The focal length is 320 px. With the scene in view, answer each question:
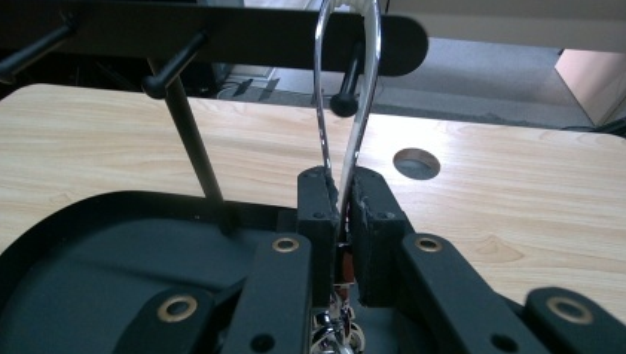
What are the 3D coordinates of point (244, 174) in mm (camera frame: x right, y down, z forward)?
(-72, -2, 338)

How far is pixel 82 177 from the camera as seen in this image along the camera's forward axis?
33.9cm

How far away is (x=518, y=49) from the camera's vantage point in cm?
203.2

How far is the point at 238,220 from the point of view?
28.2cm

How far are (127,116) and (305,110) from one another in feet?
0.76

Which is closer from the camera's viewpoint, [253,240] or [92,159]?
[253,240]

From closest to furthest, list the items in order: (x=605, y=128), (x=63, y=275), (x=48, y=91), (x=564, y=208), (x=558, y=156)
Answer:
(x=63, y=275), (x=564, y=208), (x=558, y=156), (x=48, y=91), (x=605, y=128)

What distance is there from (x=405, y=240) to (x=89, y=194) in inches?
13.92

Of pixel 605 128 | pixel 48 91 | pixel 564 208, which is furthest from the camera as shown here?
pixel 605 128

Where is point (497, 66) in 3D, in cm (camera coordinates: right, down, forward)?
(107.6, -64.7, 187.9)

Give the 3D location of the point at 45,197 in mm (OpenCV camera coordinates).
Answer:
(-267, 20, 318)

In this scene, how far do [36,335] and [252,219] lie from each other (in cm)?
16.8

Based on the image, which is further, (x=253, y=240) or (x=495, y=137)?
(x=495, y=137)

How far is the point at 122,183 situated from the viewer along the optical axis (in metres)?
0.33

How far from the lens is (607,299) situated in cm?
24.4

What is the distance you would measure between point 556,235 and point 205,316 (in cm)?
32.8

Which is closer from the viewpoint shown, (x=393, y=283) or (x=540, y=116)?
(x=393, y=283)

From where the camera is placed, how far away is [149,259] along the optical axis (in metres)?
0.27

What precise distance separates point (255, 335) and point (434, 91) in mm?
1825

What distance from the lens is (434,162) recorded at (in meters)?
0.35

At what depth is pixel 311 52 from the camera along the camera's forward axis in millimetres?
133

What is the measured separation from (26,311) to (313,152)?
276 mm

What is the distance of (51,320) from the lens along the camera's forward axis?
232 mm
